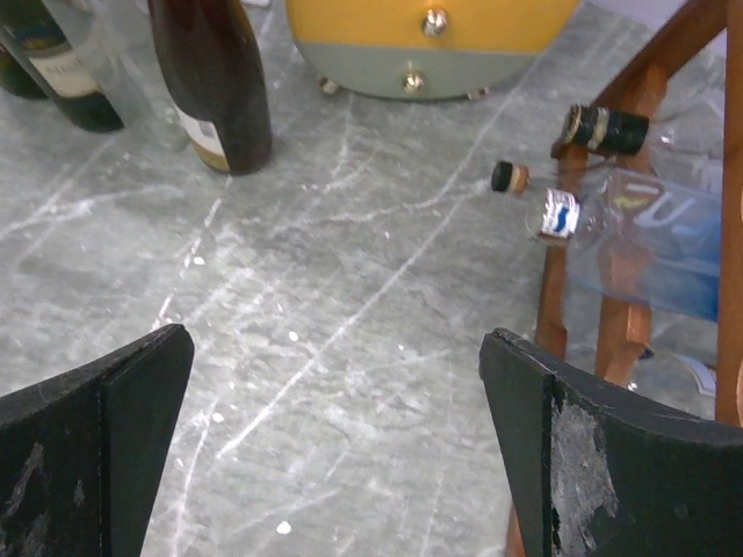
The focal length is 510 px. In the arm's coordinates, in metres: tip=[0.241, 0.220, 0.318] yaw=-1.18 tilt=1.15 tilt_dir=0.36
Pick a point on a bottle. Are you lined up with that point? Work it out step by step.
Bottle: at (207, 51)
Spot straight below the gripper: (325, 393)
Error right in the image ≈ -0.083 m
Error up in the image ≈ 0.207 m
Image right, in the arm's axes = (cos(yaw), sin(yaw)) = (cos(-1.18), sin(-1.18)) = (0.381, -0.925)
Image up, in the arm's axes = (-sin(yaw), cos(yaw)) = (0.925, 0.381)
Move = error right × image right + error up × image up = -0.083 × (0.381, -0.925) + 0.207 × (0.925, 0.381) = (0.160, 0.156) m
Goal = tip + move = (0.241, 0.220) + (0.160, 0.156) = (0.401, 0.376) m
Length of the move = √(0.160² + 0.156²) = 0.223 m
Lined up (within 0.02 m)? 0.223 ≥ 0.02, so no
